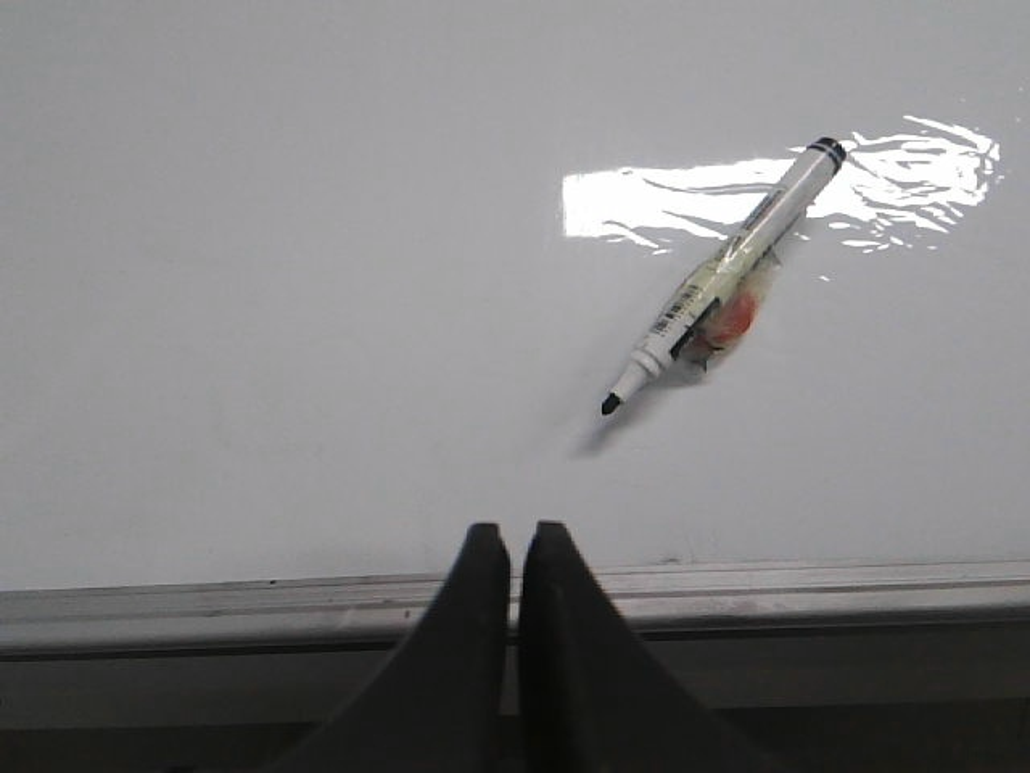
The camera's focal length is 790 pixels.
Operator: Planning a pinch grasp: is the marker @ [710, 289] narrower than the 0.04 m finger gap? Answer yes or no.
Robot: Yes
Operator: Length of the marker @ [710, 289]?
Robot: ~0.134 m
